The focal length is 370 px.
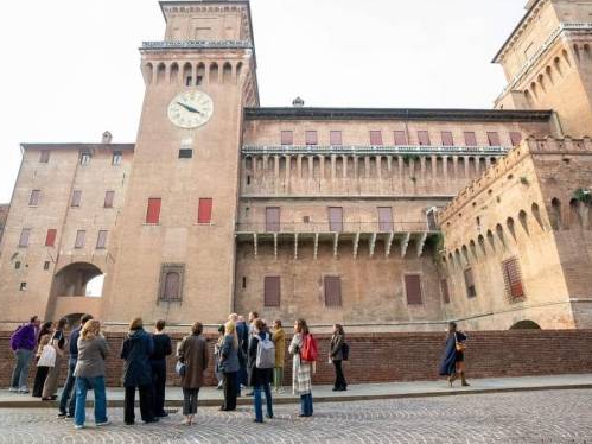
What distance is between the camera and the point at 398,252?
78.9 ft

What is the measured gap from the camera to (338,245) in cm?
2389

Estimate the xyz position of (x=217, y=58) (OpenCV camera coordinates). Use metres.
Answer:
(-5.60, -11.69, 26.10)

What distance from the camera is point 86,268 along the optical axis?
28320 mm

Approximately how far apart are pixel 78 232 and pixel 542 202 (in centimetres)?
2806

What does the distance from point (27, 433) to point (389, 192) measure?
22.5 metres

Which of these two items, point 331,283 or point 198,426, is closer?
point 198,426

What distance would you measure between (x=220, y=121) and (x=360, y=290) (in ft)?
47.6

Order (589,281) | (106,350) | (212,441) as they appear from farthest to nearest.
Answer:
(589,281) > (106,350) > (212,441)

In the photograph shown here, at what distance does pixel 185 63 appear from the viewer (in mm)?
26146

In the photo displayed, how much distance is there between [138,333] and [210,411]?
7.79ft

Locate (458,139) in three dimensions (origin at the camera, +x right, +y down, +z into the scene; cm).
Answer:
(1165, -593, 2655)

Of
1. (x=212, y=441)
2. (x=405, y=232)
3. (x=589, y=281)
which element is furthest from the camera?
(x=405, y=232)

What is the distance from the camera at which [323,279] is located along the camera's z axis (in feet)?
75.9

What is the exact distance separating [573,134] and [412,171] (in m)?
11.3

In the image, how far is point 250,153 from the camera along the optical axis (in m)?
25.2

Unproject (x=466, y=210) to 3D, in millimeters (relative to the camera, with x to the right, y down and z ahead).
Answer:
(9673, -655, 21043)

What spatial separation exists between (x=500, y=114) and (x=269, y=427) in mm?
28435

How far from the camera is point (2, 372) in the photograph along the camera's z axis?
10381 mm

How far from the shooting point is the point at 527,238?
16763 mm

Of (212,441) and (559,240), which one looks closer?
(212,441)

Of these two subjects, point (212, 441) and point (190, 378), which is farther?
point (190, 378)

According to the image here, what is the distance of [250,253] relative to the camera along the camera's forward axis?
23.6 m
